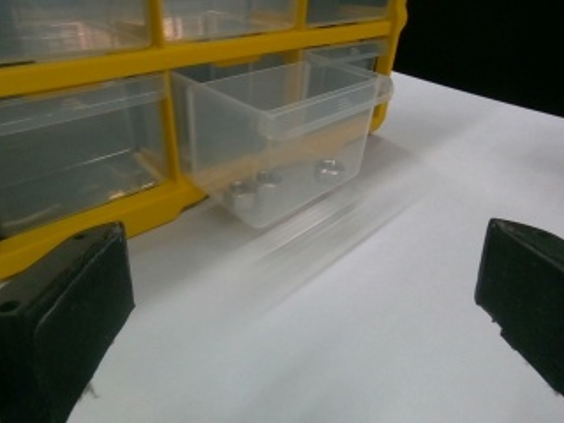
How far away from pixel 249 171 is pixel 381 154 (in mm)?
218

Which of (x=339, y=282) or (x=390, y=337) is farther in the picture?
(x=339, y=282)

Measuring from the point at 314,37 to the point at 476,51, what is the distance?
0.438 metres

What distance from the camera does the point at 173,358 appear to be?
19.1 centimetres

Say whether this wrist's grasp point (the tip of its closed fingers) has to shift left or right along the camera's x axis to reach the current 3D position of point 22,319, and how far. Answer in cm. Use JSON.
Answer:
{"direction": "left", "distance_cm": 4.4}

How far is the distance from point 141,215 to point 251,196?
3.37 inches

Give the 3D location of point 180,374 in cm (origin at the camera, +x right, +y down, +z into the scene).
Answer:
(-5.0, 8.0, 18.4)

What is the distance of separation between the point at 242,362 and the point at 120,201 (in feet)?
0.464

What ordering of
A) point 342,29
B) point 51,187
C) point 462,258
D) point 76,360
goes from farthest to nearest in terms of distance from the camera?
point 342,29, point 462,258, point 51,187, point 76,360

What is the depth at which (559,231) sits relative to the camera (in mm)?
308

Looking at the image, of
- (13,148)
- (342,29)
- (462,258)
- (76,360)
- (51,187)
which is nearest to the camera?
(76,360)

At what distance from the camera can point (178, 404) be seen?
0.172 meters

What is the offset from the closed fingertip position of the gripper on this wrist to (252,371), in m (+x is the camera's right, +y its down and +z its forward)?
(-0.019, 0.072, 0.075)

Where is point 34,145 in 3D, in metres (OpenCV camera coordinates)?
(-0.143, -0.038, 0.214)

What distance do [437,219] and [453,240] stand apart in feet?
0.087

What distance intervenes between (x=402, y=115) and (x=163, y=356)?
0.427 meters

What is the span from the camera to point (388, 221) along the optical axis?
0.992 ft

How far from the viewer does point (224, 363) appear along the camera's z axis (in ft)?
0.627

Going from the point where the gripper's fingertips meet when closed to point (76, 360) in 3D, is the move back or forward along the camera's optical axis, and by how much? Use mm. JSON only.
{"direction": "back", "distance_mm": 47}

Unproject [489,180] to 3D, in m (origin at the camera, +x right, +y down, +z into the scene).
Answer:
(0.197, -0.029, 0.371)

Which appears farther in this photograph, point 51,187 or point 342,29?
point 342,29

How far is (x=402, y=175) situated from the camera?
0.367 meters

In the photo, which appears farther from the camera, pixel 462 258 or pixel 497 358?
pixel 462 258

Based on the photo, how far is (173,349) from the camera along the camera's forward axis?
19.4 centimetres

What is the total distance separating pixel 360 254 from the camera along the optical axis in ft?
0.876

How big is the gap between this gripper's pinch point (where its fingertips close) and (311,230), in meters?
0.173

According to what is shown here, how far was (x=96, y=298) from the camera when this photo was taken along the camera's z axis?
0.074m
